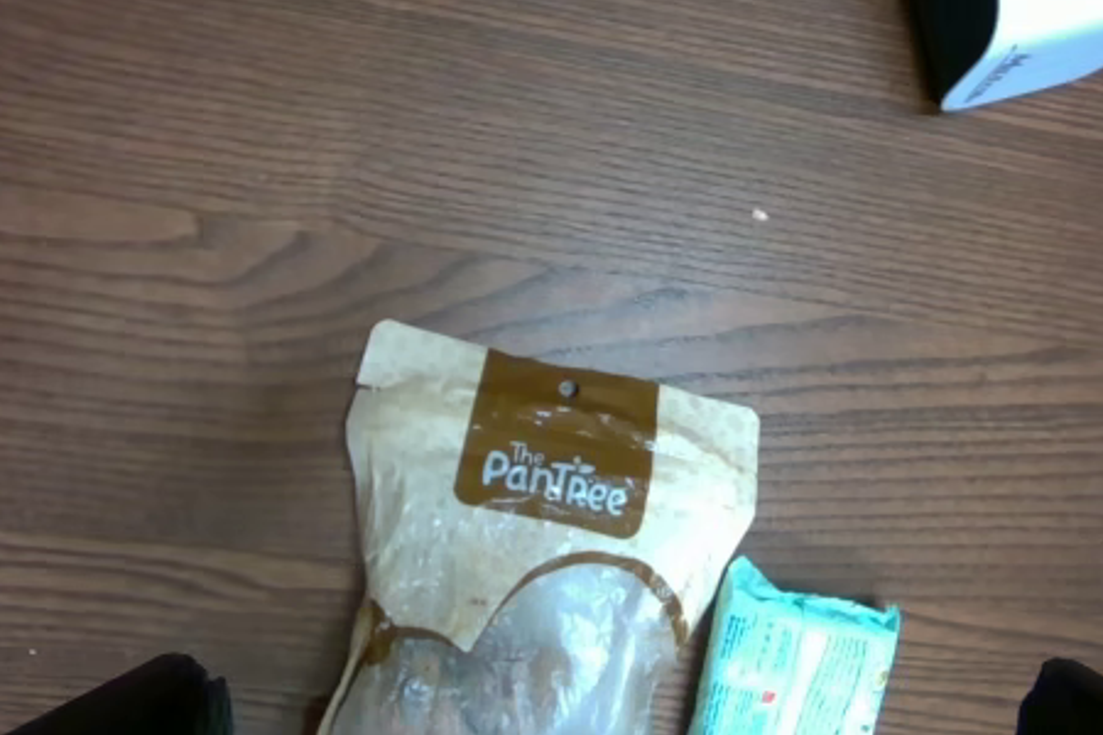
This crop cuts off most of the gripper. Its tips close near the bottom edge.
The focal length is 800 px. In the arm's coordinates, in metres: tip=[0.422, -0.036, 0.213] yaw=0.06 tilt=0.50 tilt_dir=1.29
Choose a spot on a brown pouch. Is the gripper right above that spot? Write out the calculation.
Brown pouch: at (547, 594)
Going straight down, the gripper lands at: (500, 525)
Error right in the picture ≈ 0.018 m
Error up in the picture ≈ -0.025 m
Picture right, in the arm's axes = (cos(yaw), sin(yaw)) = (cos(0.06), sin(0.06)) = (0.998, 0.060)
Picture up, in the arm's axes = (-sin(yaw), cos(yaw)) = (-0.060, 0.998)
Move = error right * picture right + error up * picture up = 0.018 * (0.998, 0.060) + (-0.025) * (-0.060, 0.998) = (0.019, -0.024) m
Target = tip + move = (0.422, -0.036) + (0.019, -0.024) = (0.441, -0.060) m
Length of the move = sqrt(0.019^2 + (-0.024)^2) = 0.031 m
Lined up (within 0.02 m)? 0.031 >= 0.02, so no
